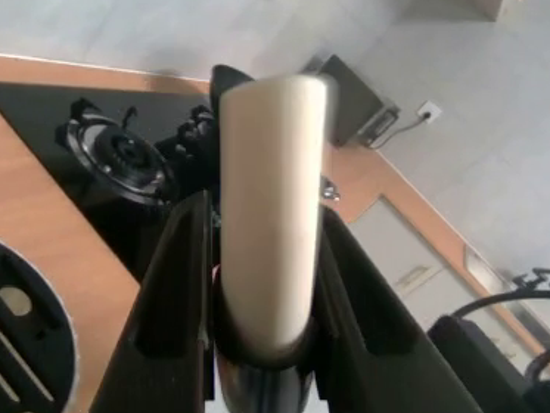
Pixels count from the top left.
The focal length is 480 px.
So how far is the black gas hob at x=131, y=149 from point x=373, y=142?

It comes to 1.42 m.

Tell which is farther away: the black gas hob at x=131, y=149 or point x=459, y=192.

Point x=459, y=192 is further away.

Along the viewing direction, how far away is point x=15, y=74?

The depth is 0.74 m.

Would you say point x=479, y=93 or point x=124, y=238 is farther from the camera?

Point x=479, y=93 lies farther out.

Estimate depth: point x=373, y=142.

2.03 m, roughly.

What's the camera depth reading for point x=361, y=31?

About 1.90 m.

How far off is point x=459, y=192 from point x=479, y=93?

Roughly 0.39 m in a straight line.

